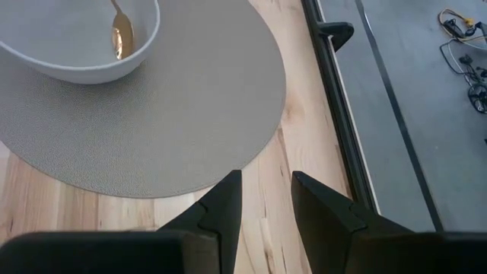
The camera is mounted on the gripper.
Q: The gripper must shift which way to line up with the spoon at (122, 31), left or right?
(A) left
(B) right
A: (A)
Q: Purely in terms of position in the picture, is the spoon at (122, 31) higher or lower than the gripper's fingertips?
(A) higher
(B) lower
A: (A)
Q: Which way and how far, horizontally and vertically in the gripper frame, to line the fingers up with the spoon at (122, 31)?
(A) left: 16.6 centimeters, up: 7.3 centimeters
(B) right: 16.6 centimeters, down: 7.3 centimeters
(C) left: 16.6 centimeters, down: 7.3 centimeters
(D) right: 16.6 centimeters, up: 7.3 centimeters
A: (A)
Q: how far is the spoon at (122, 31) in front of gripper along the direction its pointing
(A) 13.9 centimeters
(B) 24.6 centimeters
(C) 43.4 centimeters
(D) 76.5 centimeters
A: (B)
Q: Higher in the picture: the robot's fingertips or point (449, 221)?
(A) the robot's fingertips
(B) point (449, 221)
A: (A)
